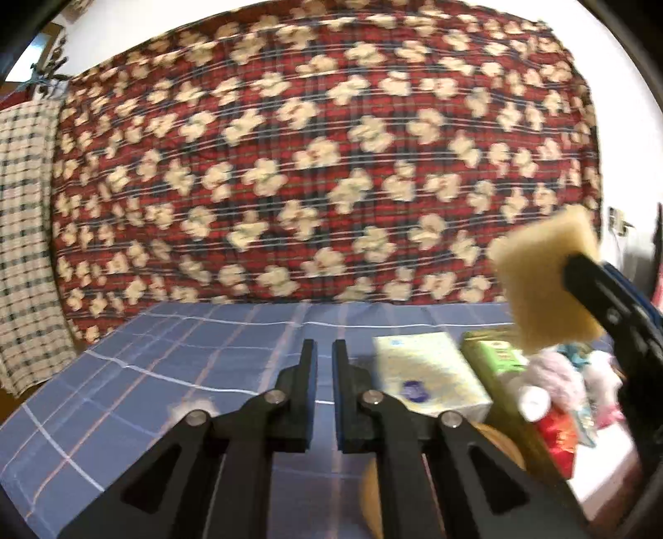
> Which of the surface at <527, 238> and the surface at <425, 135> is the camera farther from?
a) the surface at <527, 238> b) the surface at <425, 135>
b
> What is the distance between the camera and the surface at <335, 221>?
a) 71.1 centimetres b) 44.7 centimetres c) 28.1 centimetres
b
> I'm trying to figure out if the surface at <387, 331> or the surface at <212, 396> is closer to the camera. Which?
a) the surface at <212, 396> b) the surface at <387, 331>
a
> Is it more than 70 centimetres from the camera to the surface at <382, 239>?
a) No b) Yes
a
